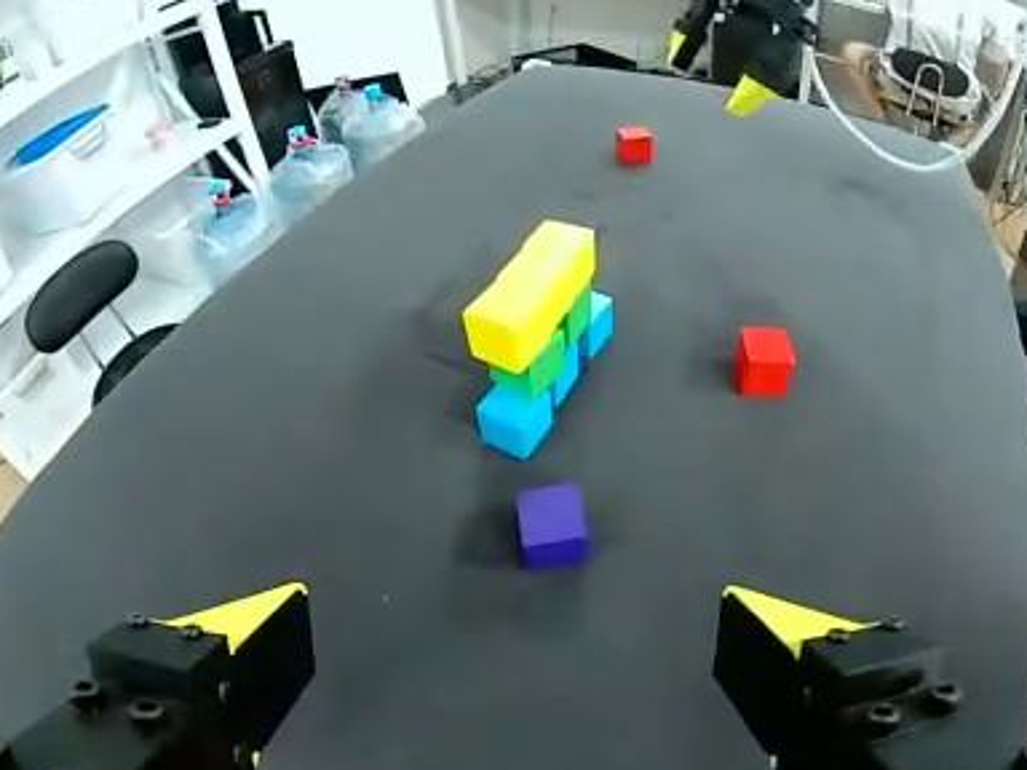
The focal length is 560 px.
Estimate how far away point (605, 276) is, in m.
0.419
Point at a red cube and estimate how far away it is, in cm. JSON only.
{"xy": [763, 348], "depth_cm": 31.2}
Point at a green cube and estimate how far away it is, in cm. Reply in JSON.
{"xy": [530, 383], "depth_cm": 29.0}
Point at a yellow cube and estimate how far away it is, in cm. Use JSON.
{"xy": [525, 303], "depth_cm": 26.8}
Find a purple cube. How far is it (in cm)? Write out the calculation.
Pixel: (549, 511)
Endpoints: (548, 488), (557, 565)
Size in the image = sqrt((557 - 548)^2 + (565 - 488)^2) = 78 px
Real size: about 3.8 cm
Distance from the camera = focal length * real size / size in the image = 560 * 3.8 / 78 = 27.3 cm
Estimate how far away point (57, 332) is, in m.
0.902
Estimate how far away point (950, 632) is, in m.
0.207
